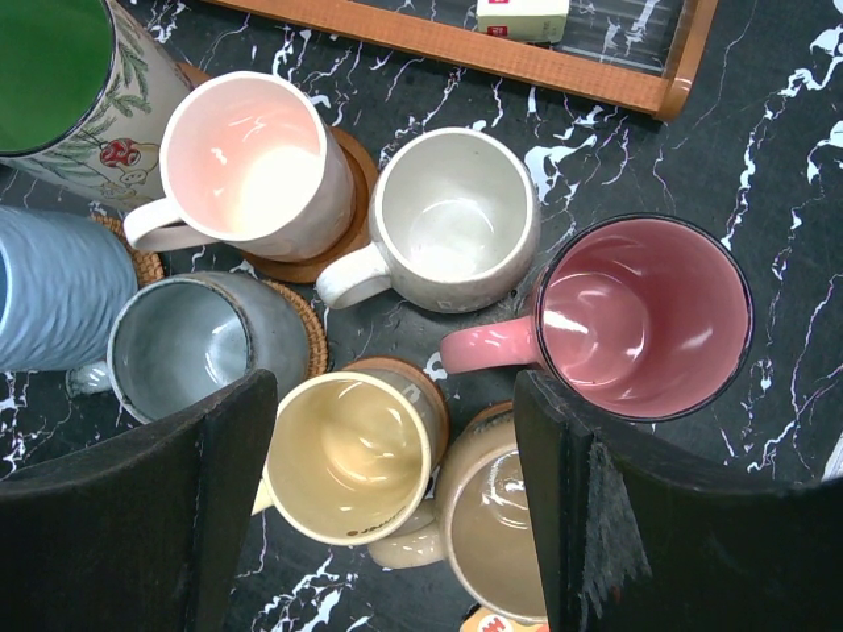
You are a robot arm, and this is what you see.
Input: Check whether the end effector's approach axis comes within 4.5 centimetres of the cream mug at column 256, row 174. True or false?
Output: false
Input: what's the side-to-side gap from the fingers to the tan mug at column 358, row 441
I need it in cm. Positive means right.
Output: -3.2
Input: How far do I need to slide sideways to line up with the maroon mug at column 636, row 319 (cm)? Use signs: + is right.
Output: +14.1
Input: Along the line the hand is pointing, how far ahead of the fingertips does the maroon mug at column 636, row 319 lie (cm)?
Output: 11.8
Input: How far must I push the gripper forward so the fingertips line up with the cream mug at column 256, row 174 (cm)?
Output: 18.9
Input: From the tips of the fingers, how far forward along the approach axis is the tan mug at column 358, row 441 (cm)?
Output: 7.1
